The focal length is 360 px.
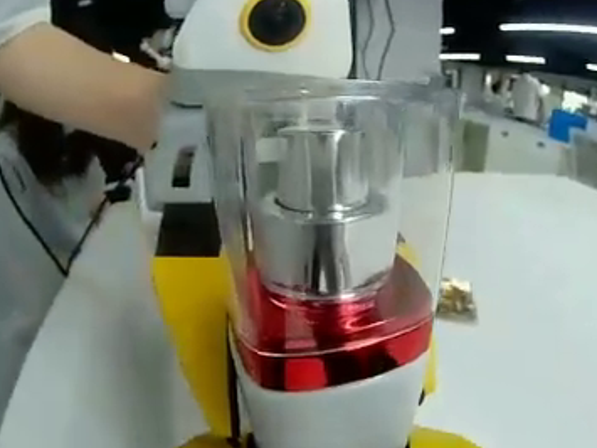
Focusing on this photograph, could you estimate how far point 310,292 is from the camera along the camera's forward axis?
5.7 cm

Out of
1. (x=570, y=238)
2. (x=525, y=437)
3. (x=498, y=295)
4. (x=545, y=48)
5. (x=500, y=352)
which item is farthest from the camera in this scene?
(x=545, y=48)

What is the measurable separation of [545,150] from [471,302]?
2357 millimetres

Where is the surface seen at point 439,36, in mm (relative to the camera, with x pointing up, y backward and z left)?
(2617, -4088, -1811)

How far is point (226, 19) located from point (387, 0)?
15.590 ft

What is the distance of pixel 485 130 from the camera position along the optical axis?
273.0 cm

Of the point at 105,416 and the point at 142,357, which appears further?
the point at 142,357

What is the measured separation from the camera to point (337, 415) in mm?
61

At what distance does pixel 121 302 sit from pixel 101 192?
0.606 meters

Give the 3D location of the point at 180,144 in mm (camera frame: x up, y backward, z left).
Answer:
(32, -133, 46)

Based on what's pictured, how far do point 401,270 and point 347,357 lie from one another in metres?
0.018

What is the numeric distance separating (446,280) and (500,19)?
5.498 metres

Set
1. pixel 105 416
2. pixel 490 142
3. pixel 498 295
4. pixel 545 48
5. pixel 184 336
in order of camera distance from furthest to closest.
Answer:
pixel 545 48, pixel 490 142, pixel 498 295, pixel 105 416, pixel 184 336

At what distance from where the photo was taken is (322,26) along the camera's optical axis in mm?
129

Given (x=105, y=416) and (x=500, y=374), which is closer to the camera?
(x=105, y=416)

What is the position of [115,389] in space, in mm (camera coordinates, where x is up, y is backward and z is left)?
(-104, -195, 125)

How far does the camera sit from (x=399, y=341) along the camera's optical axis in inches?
2.36

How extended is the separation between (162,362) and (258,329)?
0.653ft

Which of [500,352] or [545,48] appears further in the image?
[545,48]

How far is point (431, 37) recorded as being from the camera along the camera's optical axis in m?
4.076

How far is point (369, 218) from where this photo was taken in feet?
0.181

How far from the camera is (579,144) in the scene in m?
1.446

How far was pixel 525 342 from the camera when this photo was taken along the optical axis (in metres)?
0.222
